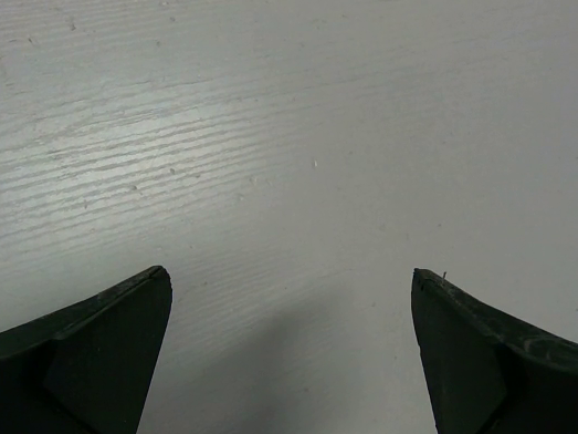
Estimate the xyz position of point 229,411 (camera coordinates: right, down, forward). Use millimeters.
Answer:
(-29, 94, 208)

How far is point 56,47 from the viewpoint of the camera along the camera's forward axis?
18.9 centimetres

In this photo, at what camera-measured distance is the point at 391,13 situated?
256 mm

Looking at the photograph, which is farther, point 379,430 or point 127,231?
point 379,430

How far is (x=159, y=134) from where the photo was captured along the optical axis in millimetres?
203

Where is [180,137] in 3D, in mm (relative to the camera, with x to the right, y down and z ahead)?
(-51, -37, 207)

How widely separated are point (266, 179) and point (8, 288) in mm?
121

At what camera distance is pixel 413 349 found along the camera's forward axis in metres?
0.250

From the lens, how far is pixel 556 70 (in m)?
0.310

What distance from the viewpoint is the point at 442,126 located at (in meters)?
0.267

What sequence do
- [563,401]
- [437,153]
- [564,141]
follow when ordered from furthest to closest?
[564,141]
[437,153]
[563,401]

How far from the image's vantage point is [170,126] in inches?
8.08

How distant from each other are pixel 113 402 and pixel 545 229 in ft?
0.971

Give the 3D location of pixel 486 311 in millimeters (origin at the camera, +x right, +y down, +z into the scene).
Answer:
(47, 22, 100)

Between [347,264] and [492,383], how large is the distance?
0.508 ft

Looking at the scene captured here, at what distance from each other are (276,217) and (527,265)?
185 millimetres

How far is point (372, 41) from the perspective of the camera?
250mm

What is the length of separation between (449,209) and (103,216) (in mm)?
195

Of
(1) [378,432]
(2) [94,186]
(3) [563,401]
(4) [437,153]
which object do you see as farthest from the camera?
(4) [437,153]

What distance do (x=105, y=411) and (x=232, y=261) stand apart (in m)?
0.114

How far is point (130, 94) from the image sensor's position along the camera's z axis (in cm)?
19.9

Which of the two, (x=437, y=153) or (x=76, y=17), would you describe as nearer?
(x=76, y=17)

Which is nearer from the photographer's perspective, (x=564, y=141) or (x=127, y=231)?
(x=127, y=231)
